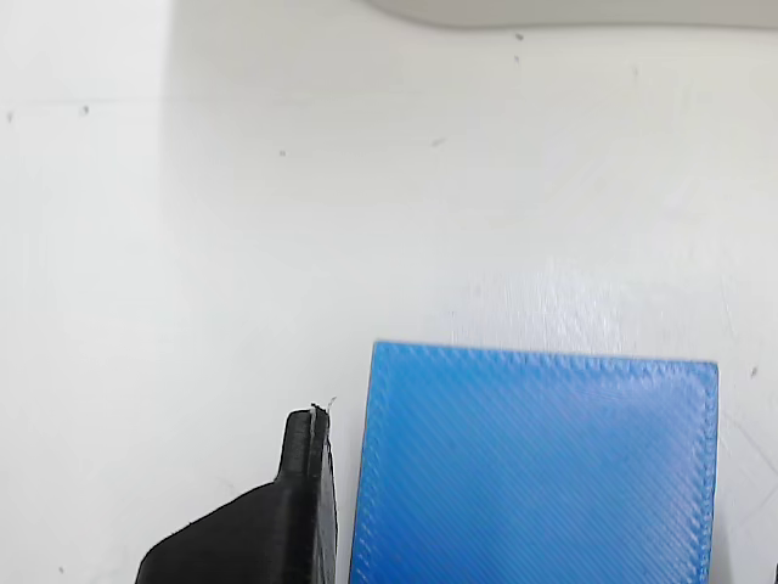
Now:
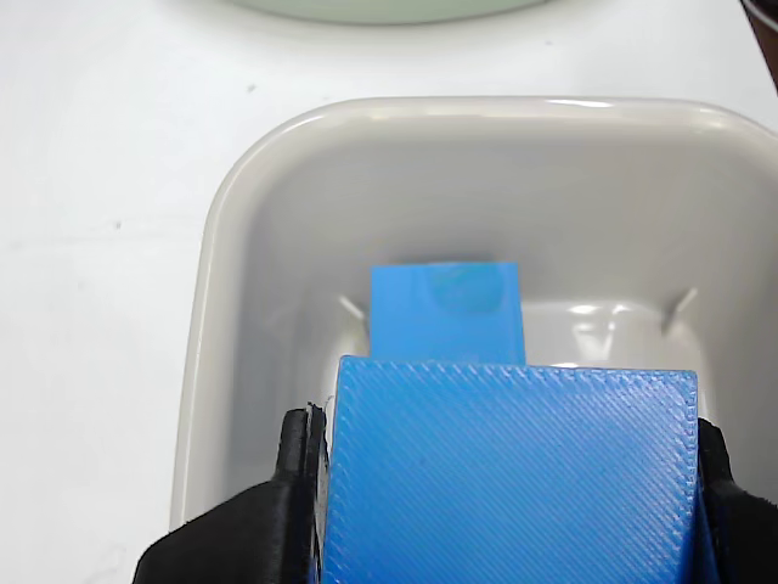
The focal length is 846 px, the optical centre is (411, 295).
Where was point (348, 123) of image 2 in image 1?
out of view
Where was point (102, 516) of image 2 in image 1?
out of view
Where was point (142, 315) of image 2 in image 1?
out of view
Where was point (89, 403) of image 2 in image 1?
out of view
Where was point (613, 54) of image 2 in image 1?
out of view
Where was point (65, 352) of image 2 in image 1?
out of view
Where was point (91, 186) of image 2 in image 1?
out of view
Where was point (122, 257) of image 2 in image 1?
out of view
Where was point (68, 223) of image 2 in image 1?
out of view
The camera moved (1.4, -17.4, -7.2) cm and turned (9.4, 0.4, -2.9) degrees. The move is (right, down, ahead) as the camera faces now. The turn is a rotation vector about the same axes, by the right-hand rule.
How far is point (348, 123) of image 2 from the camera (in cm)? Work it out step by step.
Same point in image 1: out of view, so can't triangulate
Depth by eye ~ 23.5 cm
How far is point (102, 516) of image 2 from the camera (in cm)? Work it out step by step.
Same point in image 1: out of view, so can't triangulate
Depth by eye ~ 28.4 cm
